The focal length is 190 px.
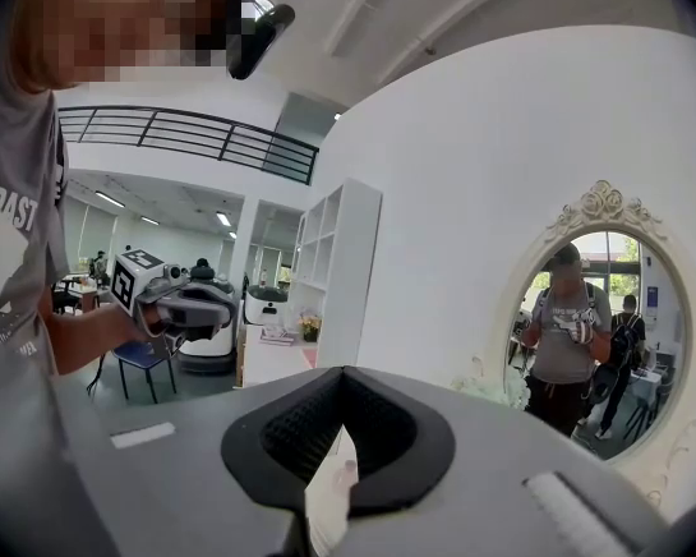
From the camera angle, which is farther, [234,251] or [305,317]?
[234,251]

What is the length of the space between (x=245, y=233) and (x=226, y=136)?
1896 mm

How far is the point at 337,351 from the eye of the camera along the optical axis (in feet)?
3.571

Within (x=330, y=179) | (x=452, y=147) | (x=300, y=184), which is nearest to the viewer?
(x=452, y=147)

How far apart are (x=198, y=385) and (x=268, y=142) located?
12.631 feet

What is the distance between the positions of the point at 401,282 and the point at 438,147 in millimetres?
687

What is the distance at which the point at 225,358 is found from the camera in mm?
1966

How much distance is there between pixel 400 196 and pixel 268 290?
189.5cm

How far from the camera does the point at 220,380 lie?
1.815 metres

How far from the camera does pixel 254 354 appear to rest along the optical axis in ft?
3.808

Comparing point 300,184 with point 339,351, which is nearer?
point 339,351

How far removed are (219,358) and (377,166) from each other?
2505mm

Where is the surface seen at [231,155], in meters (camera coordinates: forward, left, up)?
(2.669, 2.020, 2.113)

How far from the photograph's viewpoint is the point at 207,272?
1.955 meters

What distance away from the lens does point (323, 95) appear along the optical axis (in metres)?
3.186

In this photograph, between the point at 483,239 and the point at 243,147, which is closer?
the point at 483,239

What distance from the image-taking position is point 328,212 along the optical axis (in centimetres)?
128.4

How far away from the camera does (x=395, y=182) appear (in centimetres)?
104.2

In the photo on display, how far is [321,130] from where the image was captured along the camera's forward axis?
3.922 m

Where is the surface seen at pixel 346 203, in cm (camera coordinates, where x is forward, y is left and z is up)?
(105.4, 0.7, 42.7)

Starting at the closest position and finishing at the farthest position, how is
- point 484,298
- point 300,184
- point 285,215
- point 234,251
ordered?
1. point 484,298
2. point 234,251
3. point 300,184
4. point 285,215

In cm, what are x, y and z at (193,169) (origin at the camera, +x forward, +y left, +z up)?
(232.3, 248.5, 171.9)

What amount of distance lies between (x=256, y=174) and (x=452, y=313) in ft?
11.119
